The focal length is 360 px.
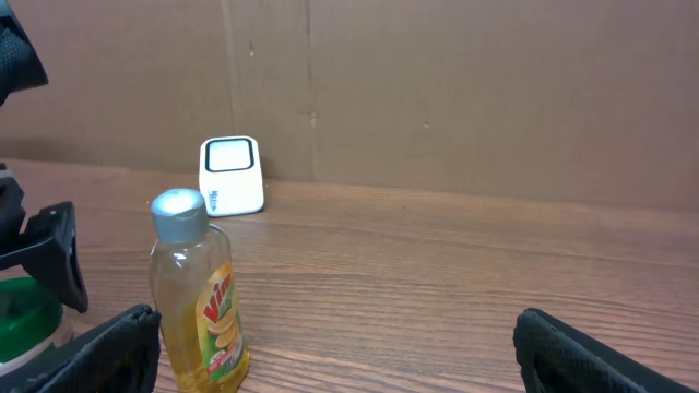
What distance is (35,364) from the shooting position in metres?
0.063

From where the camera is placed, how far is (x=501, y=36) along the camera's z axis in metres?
0.508

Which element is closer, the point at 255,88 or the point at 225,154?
the point at 225,154

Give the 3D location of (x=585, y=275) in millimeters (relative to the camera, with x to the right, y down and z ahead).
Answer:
(280, 94, 410)

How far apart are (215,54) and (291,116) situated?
0.162 meters

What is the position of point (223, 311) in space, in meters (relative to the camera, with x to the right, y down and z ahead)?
(-0.085, 0.081, 0.244)

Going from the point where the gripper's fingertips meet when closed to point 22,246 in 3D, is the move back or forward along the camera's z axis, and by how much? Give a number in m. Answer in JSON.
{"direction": "forward", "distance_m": 0.107}

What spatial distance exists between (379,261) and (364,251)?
2.8 cm

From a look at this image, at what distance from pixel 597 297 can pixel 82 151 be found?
0.927 m

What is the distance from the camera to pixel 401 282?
399mm

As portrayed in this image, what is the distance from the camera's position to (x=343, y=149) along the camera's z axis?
2.049 feet

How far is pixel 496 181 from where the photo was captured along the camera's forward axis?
599 mm

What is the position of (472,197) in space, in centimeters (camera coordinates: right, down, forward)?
(21.5, 0.3, 60.4)

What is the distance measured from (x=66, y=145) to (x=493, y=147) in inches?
33.45

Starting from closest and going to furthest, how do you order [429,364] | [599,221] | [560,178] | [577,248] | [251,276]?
[429,364], [251,276], [577,248], [599,221], [560,178]

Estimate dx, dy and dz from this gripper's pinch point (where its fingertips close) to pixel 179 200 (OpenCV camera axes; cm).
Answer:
(-10.2, -3.2, 12.2)

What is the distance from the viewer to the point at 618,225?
1.696ft

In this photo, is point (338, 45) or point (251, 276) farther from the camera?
point (338, 45)

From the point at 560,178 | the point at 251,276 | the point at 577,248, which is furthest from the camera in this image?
the point at 560,178

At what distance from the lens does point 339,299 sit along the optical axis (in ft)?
1.221

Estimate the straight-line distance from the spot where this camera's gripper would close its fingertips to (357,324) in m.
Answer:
0.262

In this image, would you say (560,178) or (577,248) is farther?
(560,178)

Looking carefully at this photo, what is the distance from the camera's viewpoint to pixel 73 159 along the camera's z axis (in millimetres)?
757

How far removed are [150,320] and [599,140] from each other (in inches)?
25.23

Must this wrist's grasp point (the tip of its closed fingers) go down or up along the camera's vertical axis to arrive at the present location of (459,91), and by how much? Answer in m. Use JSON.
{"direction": "up", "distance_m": 0.196}

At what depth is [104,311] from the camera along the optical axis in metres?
0.352

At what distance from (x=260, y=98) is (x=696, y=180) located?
705 millimetres
